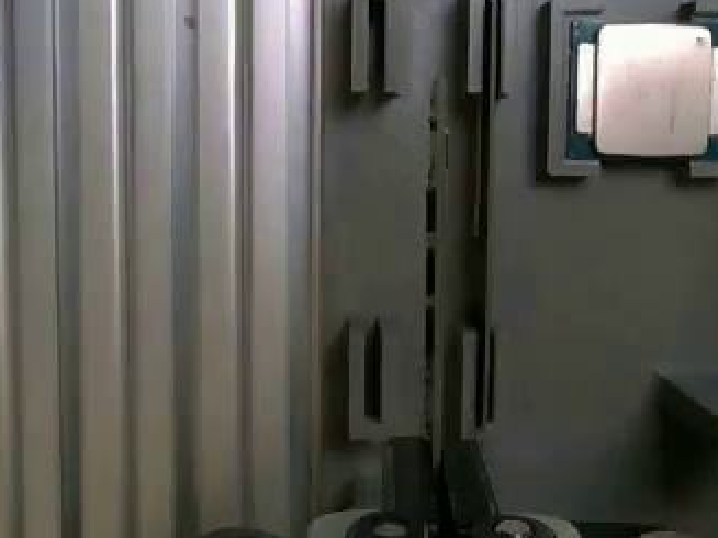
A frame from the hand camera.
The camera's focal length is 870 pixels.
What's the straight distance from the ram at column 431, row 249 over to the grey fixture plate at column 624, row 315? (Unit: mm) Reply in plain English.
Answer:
The segment joining the ram at column 431, row 249 and the grey fixture plate at column 624, row 315 has a length of 70mm.
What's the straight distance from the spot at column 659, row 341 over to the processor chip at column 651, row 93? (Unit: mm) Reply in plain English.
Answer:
The segment joining the spot at column 659, row 341 and the processor chip at column 651, row 93 has a length of 86mm.
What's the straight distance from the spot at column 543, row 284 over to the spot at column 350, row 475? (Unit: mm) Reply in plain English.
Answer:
The segment joining the spot at column 543, row 284 and the spot at column 350, row 475 has a length of 93mm.
